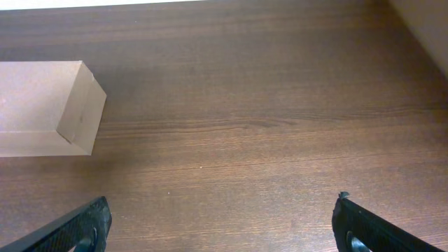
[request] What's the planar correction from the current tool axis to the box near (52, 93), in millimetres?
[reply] left 263 mm, then down 28 mm
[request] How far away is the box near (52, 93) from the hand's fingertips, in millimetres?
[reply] 372 mm
